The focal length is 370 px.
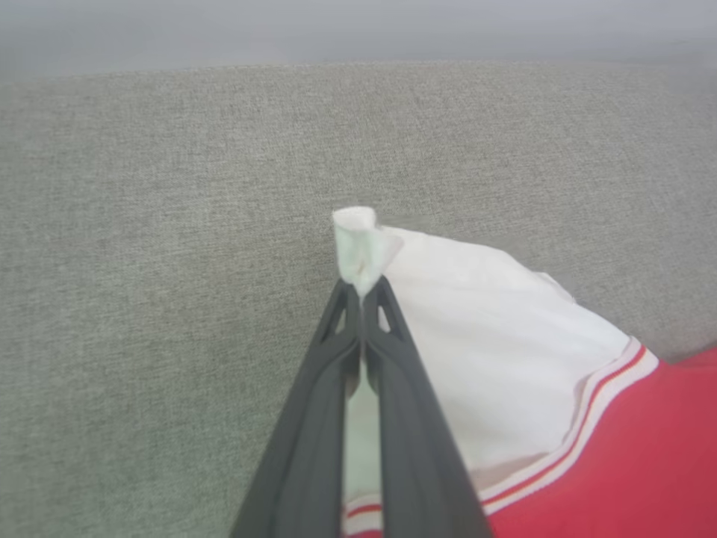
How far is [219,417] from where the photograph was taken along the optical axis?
0.495 ft

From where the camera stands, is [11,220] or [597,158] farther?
[597,158]

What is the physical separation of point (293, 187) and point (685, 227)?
243mm

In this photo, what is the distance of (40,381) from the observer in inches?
5.73

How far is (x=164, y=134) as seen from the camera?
18.7 centimetres

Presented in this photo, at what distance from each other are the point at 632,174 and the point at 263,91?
0.768 ft

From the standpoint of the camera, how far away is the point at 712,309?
0.660 ft

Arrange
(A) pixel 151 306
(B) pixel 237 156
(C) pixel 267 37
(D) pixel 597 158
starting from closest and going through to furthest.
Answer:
(A) pixel 151 306, (B) pixel 237 156, (D) pixel 597 158, (C) pixel 267 37

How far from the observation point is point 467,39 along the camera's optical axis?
0.362 meters

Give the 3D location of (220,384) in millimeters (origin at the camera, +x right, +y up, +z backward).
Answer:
(-56, -47, -154)

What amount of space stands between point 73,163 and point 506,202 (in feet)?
0.717

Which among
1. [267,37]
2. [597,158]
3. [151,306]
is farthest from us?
[267,37]

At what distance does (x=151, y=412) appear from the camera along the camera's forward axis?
148mm

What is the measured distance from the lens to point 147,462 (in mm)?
143

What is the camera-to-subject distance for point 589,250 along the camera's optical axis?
198 mm

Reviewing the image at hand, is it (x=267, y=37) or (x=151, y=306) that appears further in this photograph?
(x=267, y=37)

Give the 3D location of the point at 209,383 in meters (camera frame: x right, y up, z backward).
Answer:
(-0.060, -0.046, -0.154)

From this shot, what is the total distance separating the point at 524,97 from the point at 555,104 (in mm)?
23

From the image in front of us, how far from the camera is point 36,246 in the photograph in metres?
0.161

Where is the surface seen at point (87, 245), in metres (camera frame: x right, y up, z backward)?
(-0.118, 0.010, -0.164)

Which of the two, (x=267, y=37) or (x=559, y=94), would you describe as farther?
(x=267, y=37)

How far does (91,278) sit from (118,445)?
0.226 ft

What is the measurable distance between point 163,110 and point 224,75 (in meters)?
0.040
